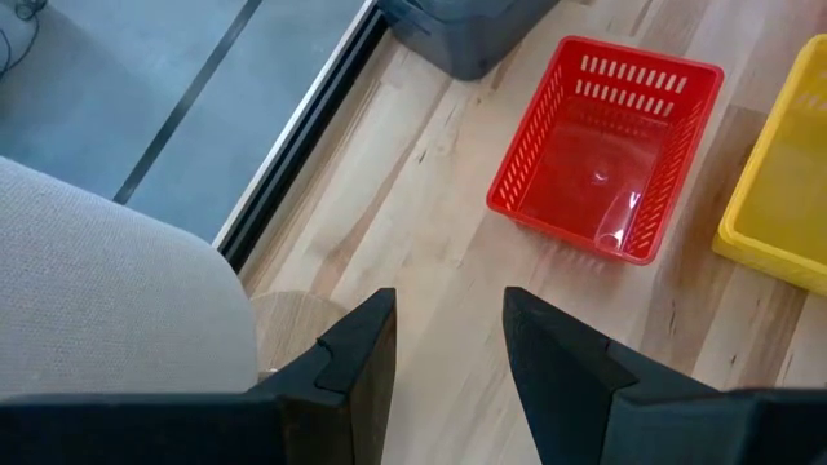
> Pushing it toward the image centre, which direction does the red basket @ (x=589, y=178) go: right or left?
Left.
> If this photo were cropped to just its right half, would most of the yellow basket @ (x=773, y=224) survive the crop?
Yes.
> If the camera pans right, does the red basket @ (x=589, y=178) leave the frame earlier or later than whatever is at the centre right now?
Later.
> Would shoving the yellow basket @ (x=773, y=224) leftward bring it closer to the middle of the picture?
Yes.
